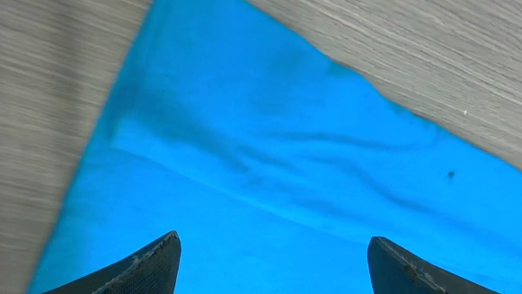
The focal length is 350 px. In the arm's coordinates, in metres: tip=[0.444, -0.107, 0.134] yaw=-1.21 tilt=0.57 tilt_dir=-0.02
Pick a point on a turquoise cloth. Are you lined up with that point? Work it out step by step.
Turquoise cloth: pixel (237, 141)
Where the gripper would land: (240, 168)
Offset right in the picture ≈ -0.002 m
Offset up in the picture ≈ 0.020 m
Picture right, in the arm's axes = (cos(yaw), sin(yaw)) = (cos(-1.21), sin(-1.21)) = (0.353, -0.936)
Picture up, in the arm's axes = (-sin(yaw), cos(yaw)) = (0.936, 0.353)
Move = offset right × picture right + offset up × picture up = -0.002 × (0.353, -0.936) + 0.020 × (0.936, 0.353) = (0.018, 0.009) m
Target = tip + move = (0.444, -0.107) + (0.018, 0.009) = (0.462, -0.098) m
Length of the move = √(0.018² + 0.009²) = 0.02012 m
Lined up (within 0.02 m)? 0.02012 ≥ 0.02, so no
